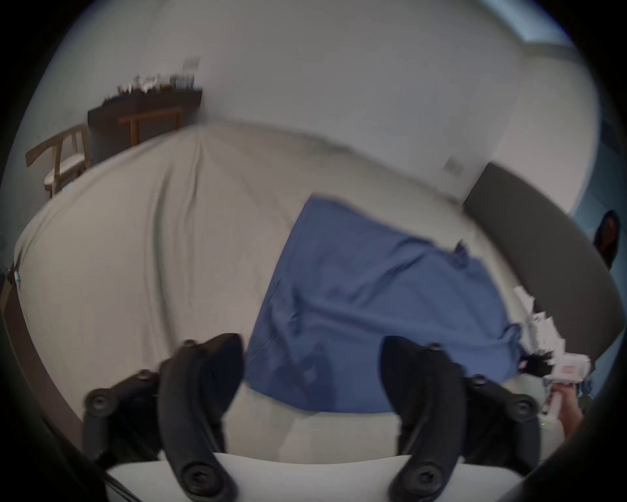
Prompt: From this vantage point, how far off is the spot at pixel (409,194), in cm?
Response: 75.7cm

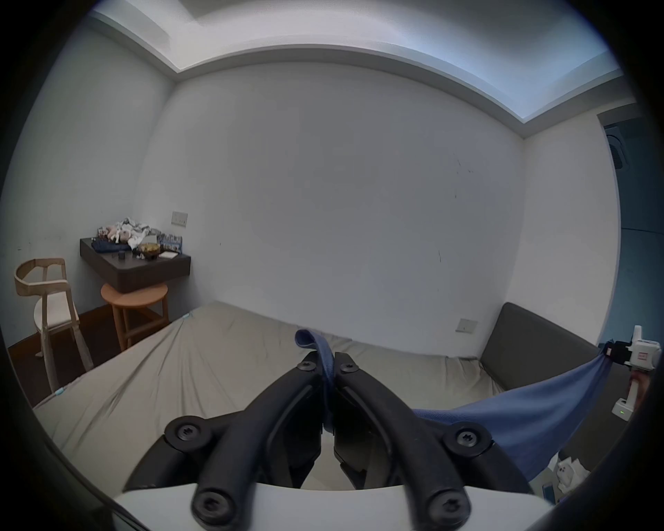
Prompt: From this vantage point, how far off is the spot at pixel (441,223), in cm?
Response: 104.7cm

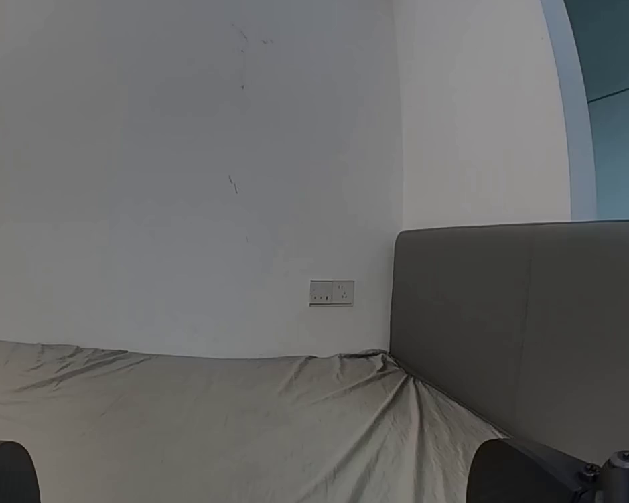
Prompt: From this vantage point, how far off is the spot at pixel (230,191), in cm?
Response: 136.4cm

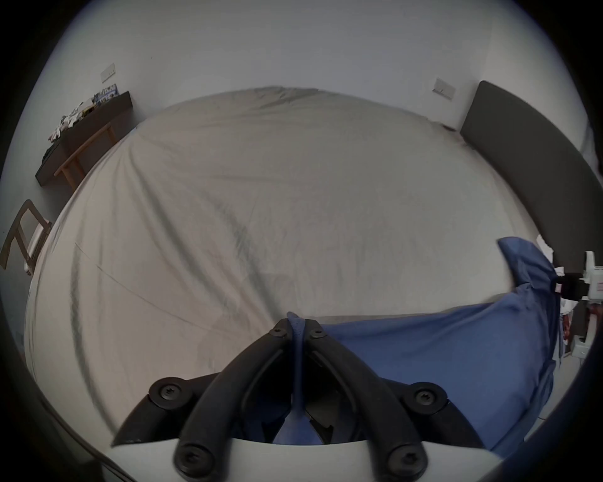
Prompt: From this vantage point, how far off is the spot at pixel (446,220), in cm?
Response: 23.3cm

